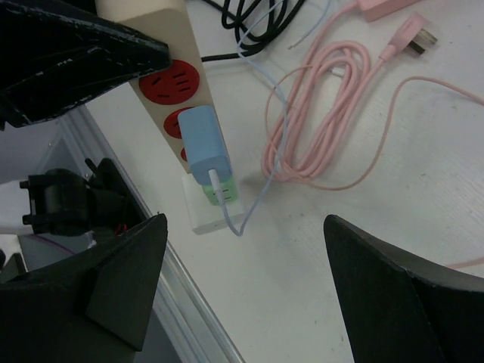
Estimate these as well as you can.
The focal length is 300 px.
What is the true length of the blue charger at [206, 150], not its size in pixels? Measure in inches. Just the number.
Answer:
1.7
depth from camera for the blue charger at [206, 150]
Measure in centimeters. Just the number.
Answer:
19.6
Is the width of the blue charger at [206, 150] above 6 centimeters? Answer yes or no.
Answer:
no
